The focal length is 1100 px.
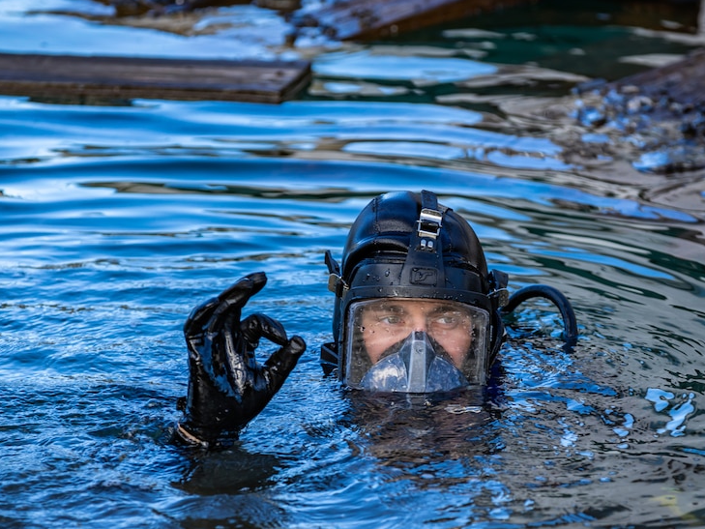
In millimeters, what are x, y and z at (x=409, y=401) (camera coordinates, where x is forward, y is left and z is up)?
(3960, -203, -492)

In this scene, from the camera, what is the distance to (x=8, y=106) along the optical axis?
810cm

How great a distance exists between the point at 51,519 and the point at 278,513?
699 mm

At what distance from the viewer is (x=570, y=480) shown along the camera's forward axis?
369 cm

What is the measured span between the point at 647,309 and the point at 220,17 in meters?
6.25

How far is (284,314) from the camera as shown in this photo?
210 inches

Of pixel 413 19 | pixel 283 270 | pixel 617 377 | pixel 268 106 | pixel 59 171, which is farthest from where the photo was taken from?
pixel 413 19

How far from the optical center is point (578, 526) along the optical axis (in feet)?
11.2

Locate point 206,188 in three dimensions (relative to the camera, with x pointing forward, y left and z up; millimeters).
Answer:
(6883, 918, 481)

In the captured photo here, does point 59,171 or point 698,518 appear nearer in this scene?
point 698,518

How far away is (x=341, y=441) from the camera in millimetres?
3925

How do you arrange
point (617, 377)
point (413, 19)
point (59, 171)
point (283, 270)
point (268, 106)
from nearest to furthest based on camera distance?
1. point (617, 377)
2. point (283, 270)
3. point (59, 171)
4. point (268, 106)
5. point (413, 19)

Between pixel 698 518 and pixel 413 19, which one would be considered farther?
pixel 413 19

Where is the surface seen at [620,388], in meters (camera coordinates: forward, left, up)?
(4.45, -1.06, -0.49)

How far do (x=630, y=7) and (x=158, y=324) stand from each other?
8.14 metres

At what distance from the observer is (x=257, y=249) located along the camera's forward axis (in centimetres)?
605

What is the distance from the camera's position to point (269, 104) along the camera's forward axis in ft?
27.3

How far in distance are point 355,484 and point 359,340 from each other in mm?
664

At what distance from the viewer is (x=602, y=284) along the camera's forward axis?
5.59 metres

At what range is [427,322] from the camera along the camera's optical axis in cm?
414

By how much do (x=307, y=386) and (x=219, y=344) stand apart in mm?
879

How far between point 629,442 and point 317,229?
9.00 ft

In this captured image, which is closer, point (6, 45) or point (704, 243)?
point (704, 243)
